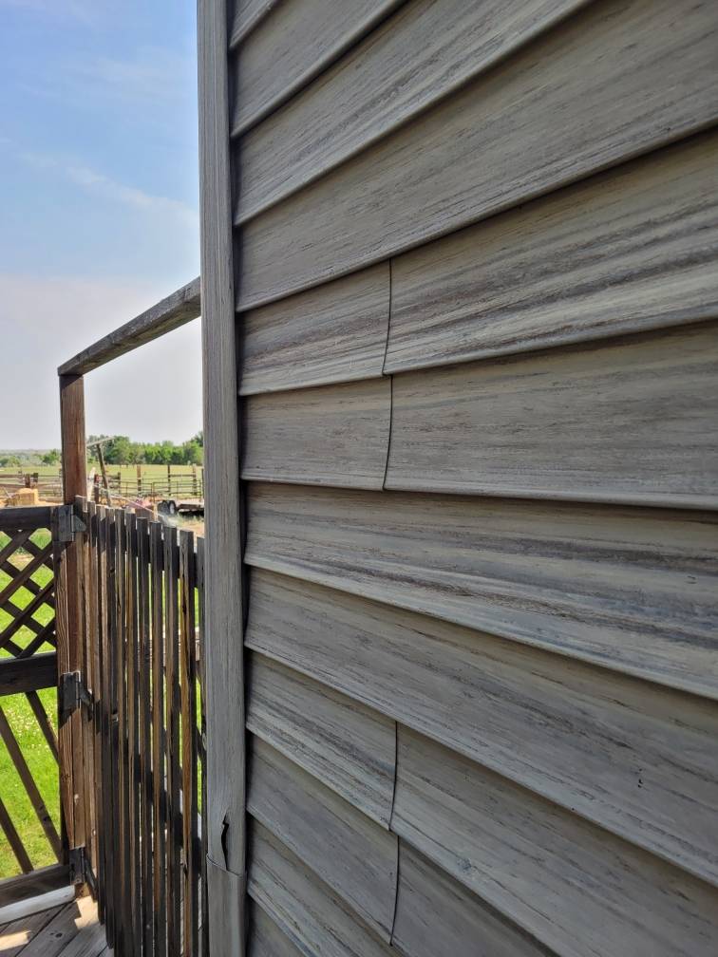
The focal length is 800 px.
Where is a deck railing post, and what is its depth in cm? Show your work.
Position in the image: (73, 612)
Opposite edges: (73, 375), (73, 846)
Apparent size = 846 - 375 = 471 px
Physical size ~ 185.0 cm
Distance from the camera = focal length * physical size / apparent size = 800 * 185.0 / 471 = 314.2 cm
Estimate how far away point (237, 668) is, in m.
2.54
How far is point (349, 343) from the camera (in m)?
2.44
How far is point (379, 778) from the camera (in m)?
2.42
